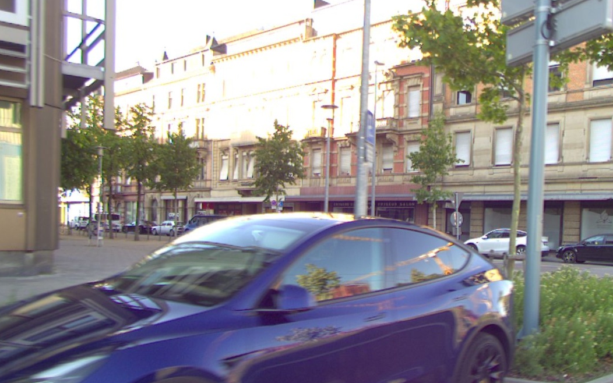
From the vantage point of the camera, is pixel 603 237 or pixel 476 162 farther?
pixel 476 162

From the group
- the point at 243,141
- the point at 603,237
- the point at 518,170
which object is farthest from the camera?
the point at 243,141

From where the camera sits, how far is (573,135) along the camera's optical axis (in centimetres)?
3181

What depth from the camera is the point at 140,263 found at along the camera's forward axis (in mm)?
4303

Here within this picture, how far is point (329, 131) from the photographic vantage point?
44504 mm

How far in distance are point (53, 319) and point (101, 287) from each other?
510mm

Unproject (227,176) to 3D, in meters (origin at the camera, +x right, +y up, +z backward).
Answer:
(-7.17, 1.28, -53.63)

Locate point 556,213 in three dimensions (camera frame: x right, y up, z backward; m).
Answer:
(14.12, -1.18, -31.91)

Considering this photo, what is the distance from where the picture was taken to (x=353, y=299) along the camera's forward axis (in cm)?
369

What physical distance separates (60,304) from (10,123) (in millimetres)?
10278

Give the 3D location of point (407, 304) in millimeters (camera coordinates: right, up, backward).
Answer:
(709, -765, -3983)

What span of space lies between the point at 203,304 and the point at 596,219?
3166 centimetres

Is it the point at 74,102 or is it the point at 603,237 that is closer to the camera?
the point at 74,102

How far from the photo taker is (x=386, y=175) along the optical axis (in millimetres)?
40805

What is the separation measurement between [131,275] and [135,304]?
2.65 ft

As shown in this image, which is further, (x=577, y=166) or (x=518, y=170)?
(x=518, y=170)

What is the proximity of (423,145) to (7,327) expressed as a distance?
20699 millimetres

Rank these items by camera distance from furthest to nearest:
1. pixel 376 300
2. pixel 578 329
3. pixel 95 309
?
pixel 578 329 > pixel 376 300 > pixel 95 309

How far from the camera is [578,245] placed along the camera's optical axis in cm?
2698

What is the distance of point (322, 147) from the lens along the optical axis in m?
44.9

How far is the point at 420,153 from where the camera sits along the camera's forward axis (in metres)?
22.6

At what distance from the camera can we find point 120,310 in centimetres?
321

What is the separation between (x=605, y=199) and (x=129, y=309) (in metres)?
31.8
